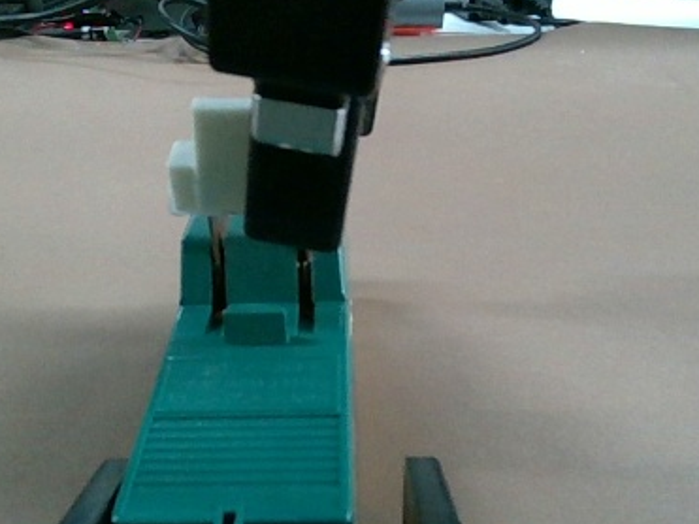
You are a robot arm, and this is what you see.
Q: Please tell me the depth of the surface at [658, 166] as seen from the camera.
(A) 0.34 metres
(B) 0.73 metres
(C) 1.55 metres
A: (A) 0.34 metres
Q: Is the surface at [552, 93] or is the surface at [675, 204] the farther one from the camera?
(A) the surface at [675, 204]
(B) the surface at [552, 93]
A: (B) the surface at [552, 93]
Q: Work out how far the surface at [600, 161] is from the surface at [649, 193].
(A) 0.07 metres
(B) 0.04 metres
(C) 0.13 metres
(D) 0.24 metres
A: (B) 0.04 metres
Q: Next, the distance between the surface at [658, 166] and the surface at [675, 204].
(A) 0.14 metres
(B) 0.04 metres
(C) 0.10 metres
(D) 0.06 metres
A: (B) 0.04 metres
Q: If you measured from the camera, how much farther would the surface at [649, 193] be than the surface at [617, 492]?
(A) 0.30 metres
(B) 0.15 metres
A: (B) 0.15 metres
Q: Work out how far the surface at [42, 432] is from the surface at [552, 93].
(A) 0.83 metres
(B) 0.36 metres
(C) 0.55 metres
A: (B) 0.36 metres
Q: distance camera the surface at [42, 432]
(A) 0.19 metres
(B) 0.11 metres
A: (A) 0.19 metres
